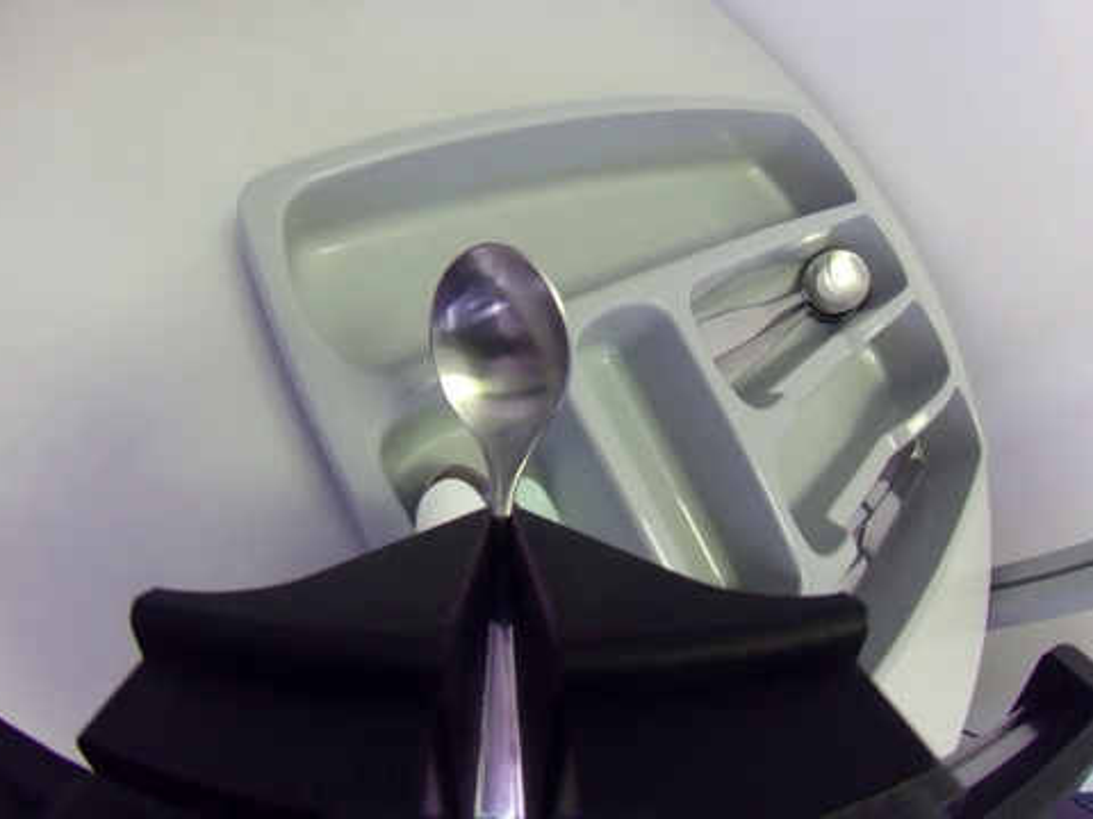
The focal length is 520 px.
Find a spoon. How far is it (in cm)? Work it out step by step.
Location: (499, 337)
Edges: (440, 381), (568, 381)
Size in pixels = 568 − 440 = 128 px
Actual size ≈ 2.3 cm
Distance = focal length × actual size ÷ size in pixels = 520 × 2.3 ÷ 128 = 9.3 cm
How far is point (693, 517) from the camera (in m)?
0.18
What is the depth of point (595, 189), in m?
0.25
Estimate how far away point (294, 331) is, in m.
0.14
